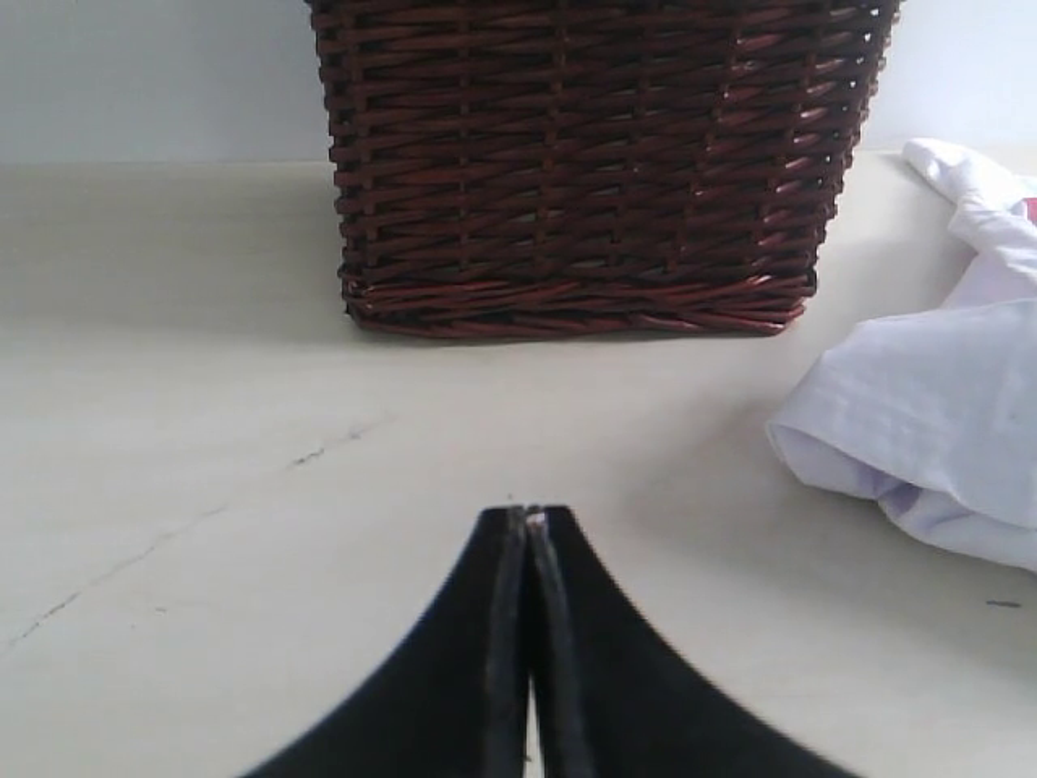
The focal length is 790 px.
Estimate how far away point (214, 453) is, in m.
0.371
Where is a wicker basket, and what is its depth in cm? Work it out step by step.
Pixel: (582, 162)
Endpoints: (334, 170), (848, 170)
Size in the image = 848 - 334 = 514 px
True size ≈ 27.5 cm
Distance = focal length · true size / size in the image = 790 · 27.5 / 514 = 42.3 cm
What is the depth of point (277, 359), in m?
0.433
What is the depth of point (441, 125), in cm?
38.1
